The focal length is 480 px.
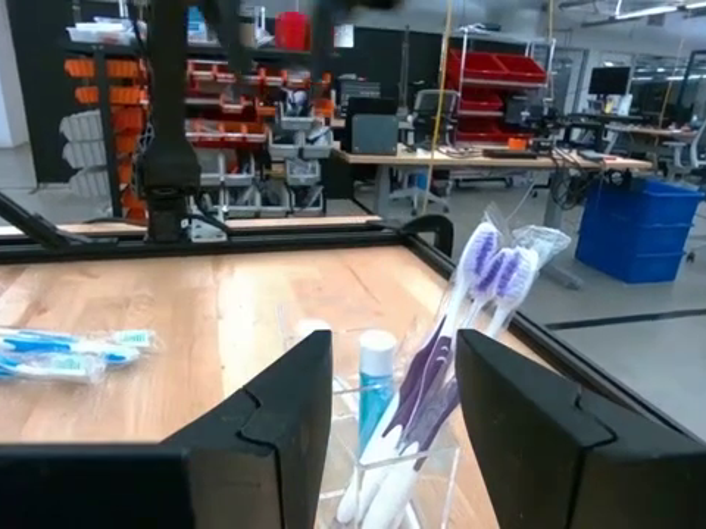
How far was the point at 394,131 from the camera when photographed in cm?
231.5

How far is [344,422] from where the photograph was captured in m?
0.363

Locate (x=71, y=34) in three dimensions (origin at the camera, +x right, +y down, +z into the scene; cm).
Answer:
(-131.0, -107.0, 217.2)

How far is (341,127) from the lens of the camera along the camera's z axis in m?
2.326

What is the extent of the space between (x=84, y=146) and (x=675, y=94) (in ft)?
18.332

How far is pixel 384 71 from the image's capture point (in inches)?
174.01

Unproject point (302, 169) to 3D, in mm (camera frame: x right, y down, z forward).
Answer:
(-244, -454, 2276)

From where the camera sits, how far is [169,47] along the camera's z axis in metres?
0.543

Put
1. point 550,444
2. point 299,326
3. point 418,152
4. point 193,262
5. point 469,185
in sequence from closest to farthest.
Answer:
point 550,444
point 299,326
point 193,262
point 418,152
point 469,185

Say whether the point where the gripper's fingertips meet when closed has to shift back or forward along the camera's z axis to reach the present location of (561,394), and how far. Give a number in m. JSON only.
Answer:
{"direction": "back", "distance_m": 0.038}

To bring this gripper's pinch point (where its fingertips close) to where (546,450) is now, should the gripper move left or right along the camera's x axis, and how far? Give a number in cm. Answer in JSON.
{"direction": "right", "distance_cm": 1.8}

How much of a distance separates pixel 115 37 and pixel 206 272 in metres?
2.075

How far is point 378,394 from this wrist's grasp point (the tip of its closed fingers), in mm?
181

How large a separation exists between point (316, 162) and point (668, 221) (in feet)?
6.963

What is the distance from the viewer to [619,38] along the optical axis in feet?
16.708

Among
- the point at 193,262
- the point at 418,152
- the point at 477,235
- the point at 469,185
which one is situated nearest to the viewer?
the point at 477,235

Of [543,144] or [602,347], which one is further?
[543,144]

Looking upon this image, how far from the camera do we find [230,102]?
7.127 feet

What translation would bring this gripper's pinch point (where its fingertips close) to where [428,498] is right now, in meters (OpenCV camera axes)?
(0.039, 0.130, 0.191)

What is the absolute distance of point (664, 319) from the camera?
8.219 feet

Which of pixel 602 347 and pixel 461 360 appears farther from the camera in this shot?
pixel 602 347

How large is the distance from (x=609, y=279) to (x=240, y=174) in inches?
91.38

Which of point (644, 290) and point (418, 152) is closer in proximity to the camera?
point (418, 152)

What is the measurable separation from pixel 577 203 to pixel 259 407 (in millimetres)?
3285

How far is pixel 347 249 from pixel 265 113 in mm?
1655

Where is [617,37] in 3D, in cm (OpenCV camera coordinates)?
(282.7, -243.6, 508.6)

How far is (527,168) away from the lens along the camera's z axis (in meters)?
2.539
